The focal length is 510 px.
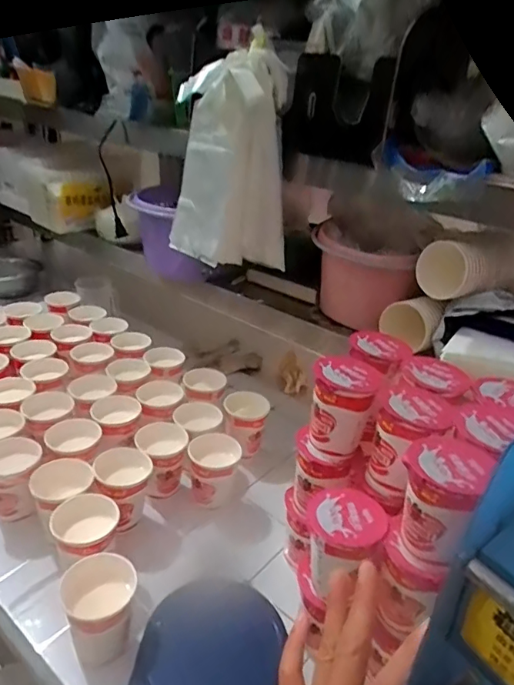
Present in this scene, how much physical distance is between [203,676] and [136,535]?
211 mm

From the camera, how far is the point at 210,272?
0.836 meters

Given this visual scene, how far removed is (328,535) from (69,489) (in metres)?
0.317

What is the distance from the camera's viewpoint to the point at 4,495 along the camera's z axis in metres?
0.595

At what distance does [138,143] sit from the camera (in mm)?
943

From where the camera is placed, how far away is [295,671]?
0.348m

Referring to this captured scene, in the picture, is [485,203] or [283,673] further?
[485,203]

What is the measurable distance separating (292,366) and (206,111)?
0.529 meters

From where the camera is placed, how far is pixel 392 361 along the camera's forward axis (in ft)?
1.794

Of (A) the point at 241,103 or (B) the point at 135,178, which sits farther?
(B) the point at 135,178

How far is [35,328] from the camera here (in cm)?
89.8

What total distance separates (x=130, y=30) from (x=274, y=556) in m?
0.752

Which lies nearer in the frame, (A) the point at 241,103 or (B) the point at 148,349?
(A) the point at 241,103

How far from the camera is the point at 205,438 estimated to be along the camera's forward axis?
0.675 m

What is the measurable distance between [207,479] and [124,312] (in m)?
0.536

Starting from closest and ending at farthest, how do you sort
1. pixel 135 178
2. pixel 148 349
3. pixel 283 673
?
pixel 283 673 → pixel 148 349 → pixel 135 178

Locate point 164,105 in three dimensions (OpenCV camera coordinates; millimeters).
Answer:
(-156, -399, 854)

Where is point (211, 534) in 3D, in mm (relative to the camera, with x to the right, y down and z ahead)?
(-57, 243, 642)

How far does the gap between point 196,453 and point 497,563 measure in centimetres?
47.6

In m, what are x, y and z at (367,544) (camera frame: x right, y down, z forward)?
(0.093, 0.170, 0.428)

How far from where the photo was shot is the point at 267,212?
26.97 inches

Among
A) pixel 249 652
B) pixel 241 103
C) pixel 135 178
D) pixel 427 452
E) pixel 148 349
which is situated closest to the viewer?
pixel 427 452

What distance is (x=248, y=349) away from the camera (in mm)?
1052
